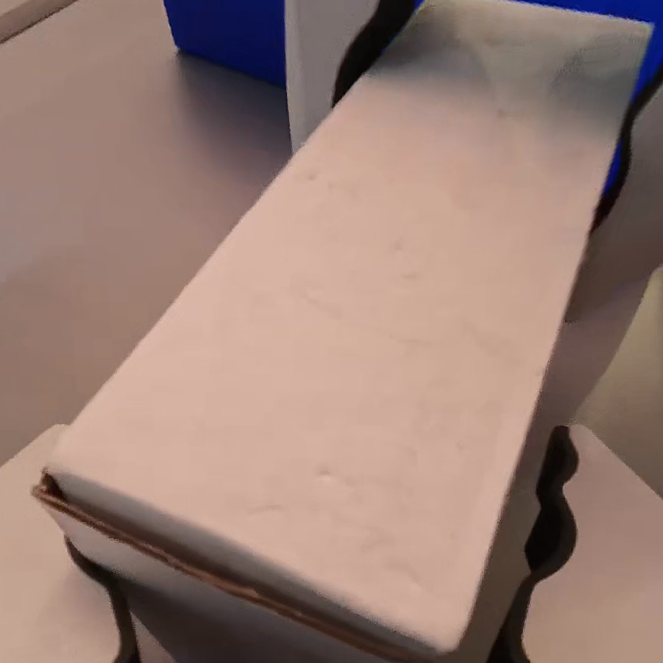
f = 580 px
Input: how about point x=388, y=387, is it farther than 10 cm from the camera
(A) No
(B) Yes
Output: A
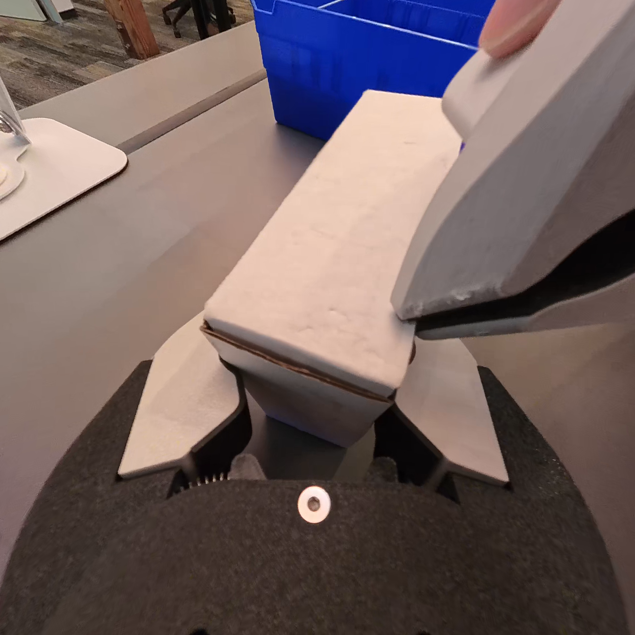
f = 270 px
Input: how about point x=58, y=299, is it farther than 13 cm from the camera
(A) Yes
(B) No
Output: A
